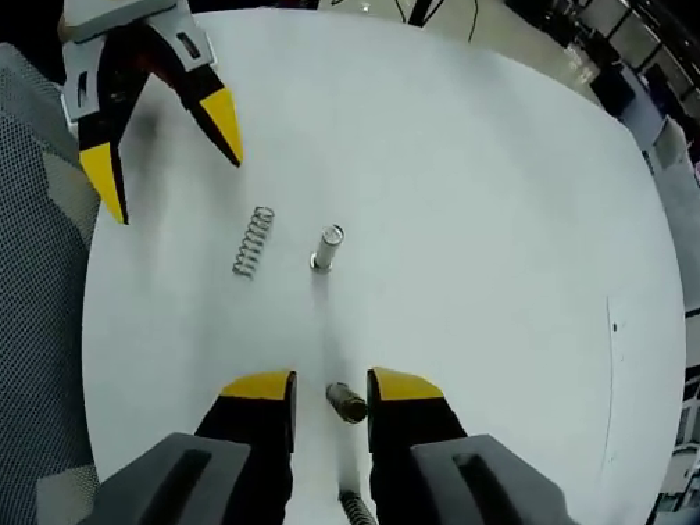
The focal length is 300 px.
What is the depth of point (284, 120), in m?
0.260
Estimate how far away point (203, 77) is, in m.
0.152
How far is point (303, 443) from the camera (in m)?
0.169
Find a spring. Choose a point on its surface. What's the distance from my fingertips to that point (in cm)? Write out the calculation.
Where the fingertips would meet: at (329, 380), depth ≈ 12.5 cm
Spring: at (256, 235), depth ≈ 21.6 cm
Ahead = object depth − fingertip depth = 21.6 − 12.5 = 9.1 cm
Right of the fingertips ≈ -5.2 cm
Down from the fingertips ≈ -6.9 cm
Straight-line distance = √(ahead² + right² + down²) = √(9.1² + (-5.2)² + (-6.9)²) = 12.5 cm
